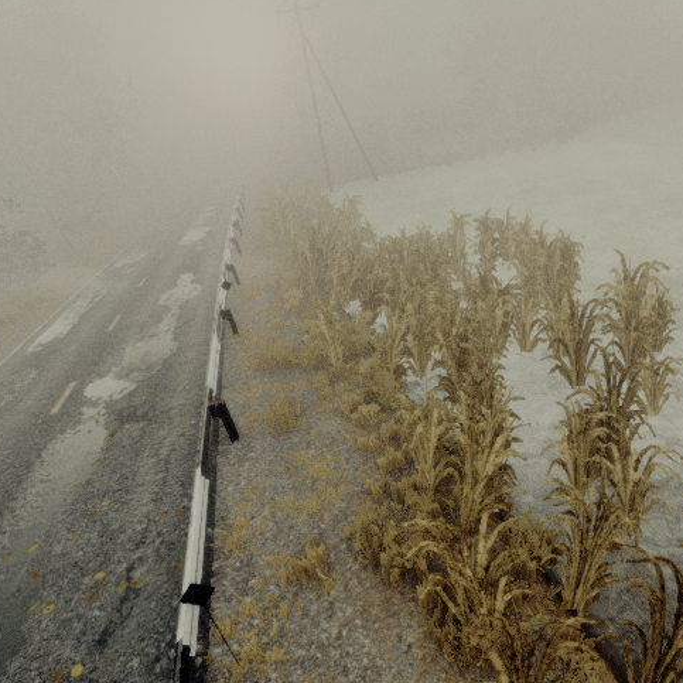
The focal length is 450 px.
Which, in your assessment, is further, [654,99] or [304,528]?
[654,99]

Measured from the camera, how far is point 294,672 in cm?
481

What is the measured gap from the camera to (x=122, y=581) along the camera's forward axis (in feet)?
20.2

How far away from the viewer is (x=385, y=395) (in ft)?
27.2

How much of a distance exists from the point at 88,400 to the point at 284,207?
13.8 m

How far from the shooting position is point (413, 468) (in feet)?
22.6

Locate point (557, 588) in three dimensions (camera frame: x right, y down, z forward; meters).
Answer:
(2.31, 2.62, 4.81)

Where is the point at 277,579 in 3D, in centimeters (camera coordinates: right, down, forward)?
(-78, 294, 582)

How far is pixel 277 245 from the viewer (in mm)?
21696

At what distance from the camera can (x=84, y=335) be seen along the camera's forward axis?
1568cm

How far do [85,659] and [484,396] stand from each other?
18.8 ft

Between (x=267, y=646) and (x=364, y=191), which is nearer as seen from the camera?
(x=267, y=646)

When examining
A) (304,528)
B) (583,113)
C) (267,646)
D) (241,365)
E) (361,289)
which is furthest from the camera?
(583,113)

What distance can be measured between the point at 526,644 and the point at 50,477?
8.26 m

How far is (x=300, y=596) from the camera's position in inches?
218

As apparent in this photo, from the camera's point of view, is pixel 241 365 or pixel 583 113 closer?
pixel 241 365

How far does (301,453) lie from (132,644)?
3181mm

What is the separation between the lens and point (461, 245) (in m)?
12.9

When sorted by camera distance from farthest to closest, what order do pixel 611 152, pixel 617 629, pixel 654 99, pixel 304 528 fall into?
pixel 654 99, pixel 611 152, pixel 304 528, pixel 617 629

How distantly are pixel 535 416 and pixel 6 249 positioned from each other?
95.8 feet

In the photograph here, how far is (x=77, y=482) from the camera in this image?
8268 millimetres
